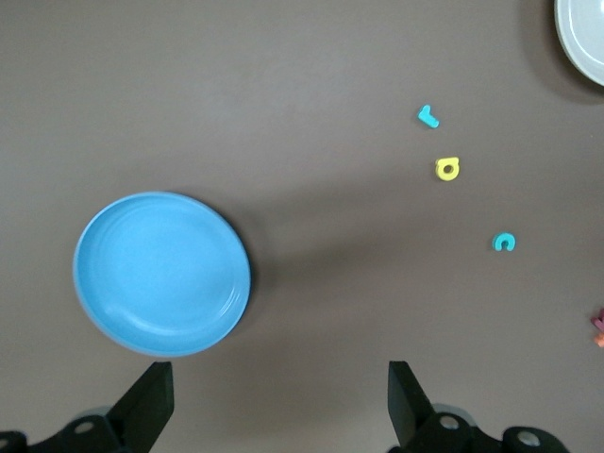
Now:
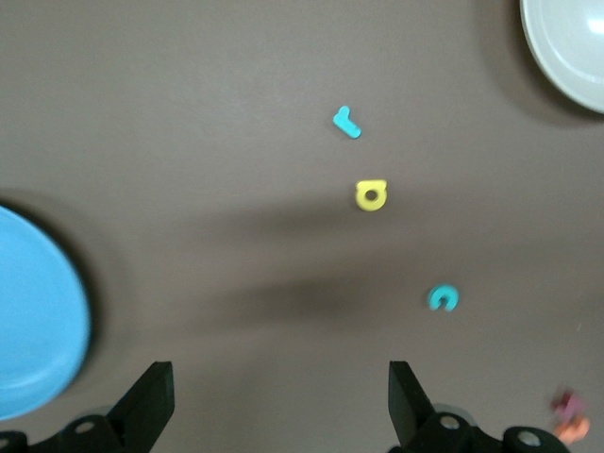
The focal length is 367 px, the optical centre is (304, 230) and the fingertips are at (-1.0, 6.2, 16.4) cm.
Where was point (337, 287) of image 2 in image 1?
[424, 239]
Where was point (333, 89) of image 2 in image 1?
[417, 92]
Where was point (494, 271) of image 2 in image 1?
[542, 218]
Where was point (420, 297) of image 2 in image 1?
[487, 242]
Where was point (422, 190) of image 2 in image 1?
[485, 162]
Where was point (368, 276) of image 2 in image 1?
[447, 230]
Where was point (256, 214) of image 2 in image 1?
[362, 189]
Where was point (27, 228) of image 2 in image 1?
[199, 209]
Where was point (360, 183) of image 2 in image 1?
[439, 161]
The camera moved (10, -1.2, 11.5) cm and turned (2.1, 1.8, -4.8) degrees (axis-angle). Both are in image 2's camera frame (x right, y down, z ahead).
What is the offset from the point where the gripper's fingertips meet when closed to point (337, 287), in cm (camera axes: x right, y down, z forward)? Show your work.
In image 1: (424, 239)
Lens distortion: small
With the camera's turn undone = (424, 239) rotated by (-2.1, -1.8, 4.8) degrees = (410, 262)
Shift in x = 410 - 337 = 73 px
Pixels from centre = 410 - 304 = 106 px
Depth = (focal length * move right - pixels from centre * move ahead) / shift = (367 * 10 - 106 * 11.5) / 73 = (3670 - 1219) / 73 = 2451 / 73 = 33.6 cm
Right of the camera = (x - centre x) * depth / focal length = (337 - 304) * 33.6 / 367 = 3.0 cm
Down from the camera = (y - centre y) * depth / focal length = (287 - 230) * 33.6 / 367 = 5.2 cm
Offset = (right, down, depth) - fingertips = (3.0, 5.2, 33.6) - (-1.0, 6.2, 16.4) = (4.0, -1.0, 17.2) cm
If I closed now, would that point be between the fingertips? no
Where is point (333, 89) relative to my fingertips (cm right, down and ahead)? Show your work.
In image 1: (417, 92)
Lens distortion: small
With the camera's turn undone = (417, 92) rotated by (-2.1, -1.8, 4.8) degrees = (413, 118)
Shift in x = 413 - 333 = 80 px
Pixels from centre = 413 - 304 = 109 px
Depth = (focal length * move right - pixels from centre * move ahead) / shift = (367 * 10 - 109 * 11.5) / 80 = (3670 - 1253.5) / 80 = 2416.5 / 80 = 30.2 cm
Right of the camera = (x - centre x) * depth / focal length = (333 - 304) * 30.2 / 367 = 2.4 cm
Down from the camera = (y - centre y) * depth / focal length = (89 - 230) * 30.2 / 367 = -11.6 cm
Offset = (right, down, depth) - fingertips = (2.4, -11.6, 30.2) - (-1.0, 6.2, 16.4) = (3.4, -17.8, 13.8) cm
If I closed now, would that point be between the fingertips? no
